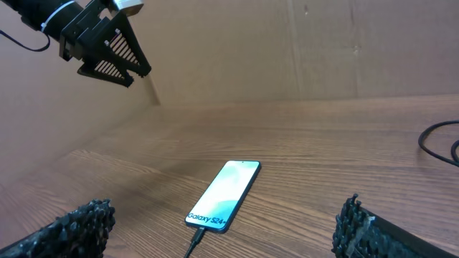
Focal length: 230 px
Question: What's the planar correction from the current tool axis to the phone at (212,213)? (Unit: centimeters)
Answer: Left: 2.4 centimeters; down: 19.4 centimeters

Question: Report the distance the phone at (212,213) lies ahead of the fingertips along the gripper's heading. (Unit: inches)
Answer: ~7.7 inches

